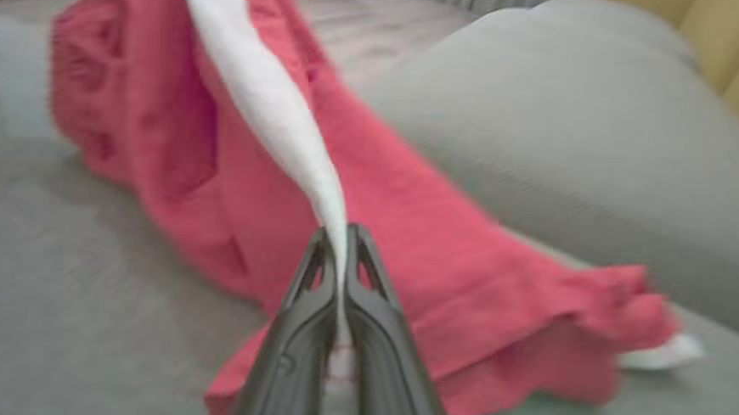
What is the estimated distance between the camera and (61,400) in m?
0.108

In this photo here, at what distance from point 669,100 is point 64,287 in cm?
75.9

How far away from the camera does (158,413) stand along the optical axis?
4.43 inches

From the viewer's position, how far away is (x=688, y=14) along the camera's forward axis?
2017 millimetres

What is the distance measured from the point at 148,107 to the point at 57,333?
0.276ft

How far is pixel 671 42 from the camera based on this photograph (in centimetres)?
142.6

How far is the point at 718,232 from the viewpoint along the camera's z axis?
0.379m

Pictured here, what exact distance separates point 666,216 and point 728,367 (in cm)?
21.6

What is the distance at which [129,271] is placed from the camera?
150mm

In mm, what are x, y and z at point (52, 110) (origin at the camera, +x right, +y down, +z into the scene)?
(-147, -45, 180)

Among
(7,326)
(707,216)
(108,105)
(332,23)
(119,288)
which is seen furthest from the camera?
(332,23)

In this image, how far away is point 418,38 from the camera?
2.232 metres

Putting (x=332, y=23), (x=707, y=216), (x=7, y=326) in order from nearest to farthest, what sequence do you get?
(x=7, y=326) < (x=707, y=216) < (x=332, y=23)

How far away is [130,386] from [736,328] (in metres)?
0.460

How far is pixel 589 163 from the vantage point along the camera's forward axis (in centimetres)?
41.7

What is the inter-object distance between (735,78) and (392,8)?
6.862 ft

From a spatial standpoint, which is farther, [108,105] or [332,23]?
[332,23]

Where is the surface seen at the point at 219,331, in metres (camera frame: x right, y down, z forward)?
(-0.051, 0.042, 0.139)

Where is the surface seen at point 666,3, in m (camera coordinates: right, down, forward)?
(1.440, -0.992, 2.087)

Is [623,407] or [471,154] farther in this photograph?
[471,154]

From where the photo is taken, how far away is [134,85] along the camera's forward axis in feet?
0.492

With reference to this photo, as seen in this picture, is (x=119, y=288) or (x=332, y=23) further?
(x=332, y=23)

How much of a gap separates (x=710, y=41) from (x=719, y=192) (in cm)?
137.6
